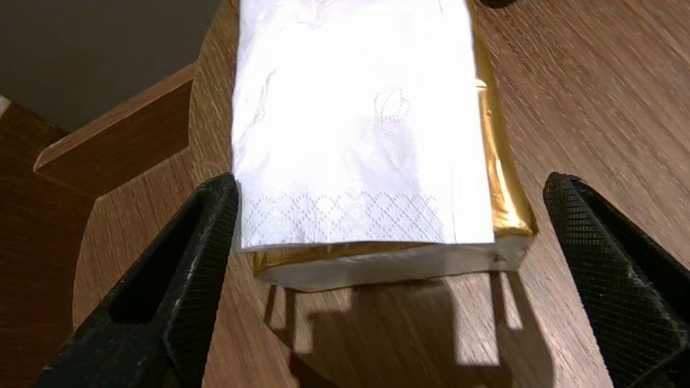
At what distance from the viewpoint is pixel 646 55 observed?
215 mm

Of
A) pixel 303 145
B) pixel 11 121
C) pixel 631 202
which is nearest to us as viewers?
pixel 303 145

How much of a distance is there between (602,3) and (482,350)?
186mm

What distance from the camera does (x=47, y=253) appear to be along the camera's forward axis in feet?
1.119

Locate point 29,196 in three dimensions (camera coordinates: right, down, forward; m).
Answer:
(-0.233, 0.002, 0.327)

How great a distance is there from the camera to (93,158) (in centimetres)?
34.3

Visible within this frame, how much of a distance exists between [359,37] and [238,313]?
22.3cm

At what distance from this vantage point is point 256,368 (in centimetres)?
29.6

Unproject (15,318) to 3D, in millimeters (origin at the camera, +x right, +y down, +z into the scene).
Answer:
(-227, 86, 304)

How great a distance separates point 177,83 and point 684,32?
30.1 centimetres

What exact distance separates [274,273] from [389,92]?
78 mm

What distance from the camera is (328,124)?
14.6 centimetres

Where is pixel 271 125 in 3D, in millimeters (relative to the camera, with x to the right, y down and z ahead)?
(-24, -22, 146)

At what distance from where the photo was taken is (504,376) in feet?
0.587

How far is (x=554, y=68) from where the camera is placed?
0.224m

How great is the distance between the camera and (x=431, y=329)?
7.51 inches

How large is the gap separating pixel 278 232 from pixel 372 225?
28mm

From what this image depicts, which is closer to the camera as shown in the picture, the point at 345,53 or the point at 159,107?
the point at 345,53

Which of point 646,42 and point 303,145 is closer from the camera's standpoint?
point 303,145

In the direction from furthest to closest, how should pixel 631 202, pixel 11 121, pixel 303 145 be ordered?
pixel 11 121
pixel 631 202
pixel 303 145

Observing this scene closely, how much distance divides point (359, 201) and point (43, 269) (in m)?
0.313

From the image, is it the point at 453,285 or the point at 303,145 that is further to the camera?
the point at 453,285

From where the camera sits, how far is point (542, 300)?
0.186m
